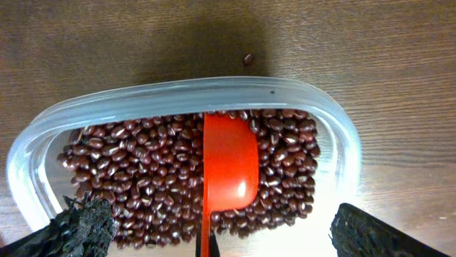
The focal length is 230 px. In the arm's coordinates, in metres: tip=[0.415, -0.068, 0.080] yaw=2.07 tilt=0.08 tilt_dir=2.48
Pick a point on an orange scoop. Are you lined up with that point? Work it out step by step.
Orange scoop: pixel (230, 149)
Spot straight below the gripper: (222, 177)
Error right in the picture ≈ 0.004 m
Error up in the picture ≈ 0.012 m
Picture right, in the arm's axes = (cos(yaw), sin(yaw)) = (cos(2.07), sin(2.07)) = (-0.479, 0.878)
Picture up, in the arm's axes = (-sin(yaw), cos(yaw)) = (-0.878, -0.479)
Move = error right × picture right + error up × picture up = 0.004 × (-0.479, 0.878) + 0.012 × (-0.878, -0.479) = (-0.012, -0.002) m
Goal = tip + move = (0.415, -0.068) + (-0.012, -0.002) = (0.403, -0.070) m
Length of the move = √((-0.012)² + (-0.002)²) = 0.012 m
Lined up (within 0.02 m)? 0.012 < 0.02, so yes
